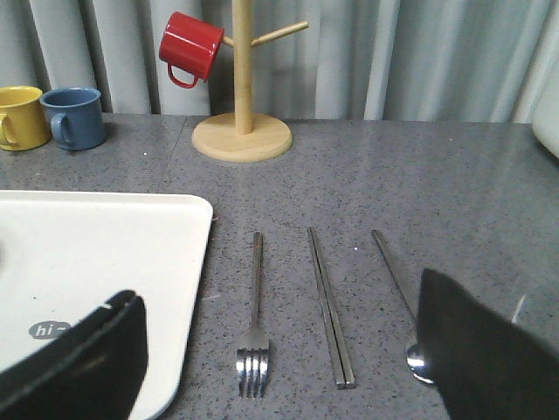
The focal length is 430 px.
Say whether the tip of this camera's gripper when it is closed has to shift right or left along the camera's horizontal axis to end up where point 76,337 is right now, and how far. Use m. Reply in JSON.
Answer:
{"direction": "left", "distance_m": 0.044}

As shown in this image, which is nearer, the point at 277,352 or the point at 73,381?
the point at 73,381

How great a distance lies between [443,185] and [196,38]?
14.53 inches

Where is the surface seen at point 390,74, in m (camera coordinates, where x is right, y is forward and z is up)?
(0.184, 0.699, 0.202)

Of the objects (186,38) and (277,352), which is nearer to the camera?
(277,352)

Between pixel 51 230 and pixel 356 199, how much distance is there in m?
0.340

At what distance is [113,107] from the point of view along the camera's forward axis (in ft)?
2.324

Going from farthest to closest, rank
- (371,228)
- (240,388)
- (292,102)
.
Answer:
(292,102), (371,228), (240,388)

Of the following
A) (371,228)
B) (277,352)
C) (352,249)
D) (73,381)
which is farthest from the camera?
(371,228)

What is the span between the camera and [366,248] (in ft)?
1.461

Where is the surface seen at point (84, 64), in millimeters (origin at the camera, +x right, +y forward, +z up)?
(-308, 695, 217)

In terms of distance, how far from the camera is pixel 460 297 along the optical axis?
0.101 metres

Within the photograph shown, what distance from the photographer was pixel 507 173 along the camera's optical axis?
0.586 m

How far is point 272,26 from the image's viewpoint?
66.4 cm

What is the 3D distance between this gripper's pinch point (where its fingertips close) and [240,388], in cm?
22.2

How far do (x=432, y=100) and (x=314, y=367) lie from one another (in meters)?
0.531

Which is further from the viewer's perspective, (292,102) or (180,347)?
(292,102)

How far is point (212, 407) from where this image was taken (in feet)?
0.983

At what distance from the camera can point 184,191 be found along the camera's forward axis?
1.712 feet

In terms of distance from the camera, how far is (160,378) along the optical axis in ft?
1.030

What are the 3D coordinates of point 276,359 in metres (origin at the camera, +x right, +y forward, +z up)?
(0.000, 0.333, -0.122)

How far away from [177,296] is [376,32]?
49.6 centimetres

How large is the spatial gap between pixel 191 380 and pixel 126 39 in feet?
1.794

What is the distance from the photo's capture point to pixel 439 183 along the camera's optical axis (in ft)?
1.833

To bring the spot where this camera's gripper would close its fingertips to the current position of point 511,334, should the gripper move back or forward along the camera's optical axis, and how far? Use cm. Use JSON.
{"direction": "back", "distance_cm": 3.2}

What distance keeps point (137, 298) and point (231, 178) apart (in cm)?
44.5

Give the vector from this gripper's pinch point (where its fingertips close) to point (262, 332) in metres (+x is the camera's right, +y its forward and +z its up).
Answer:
(-0.015, 0.236, -0.076)
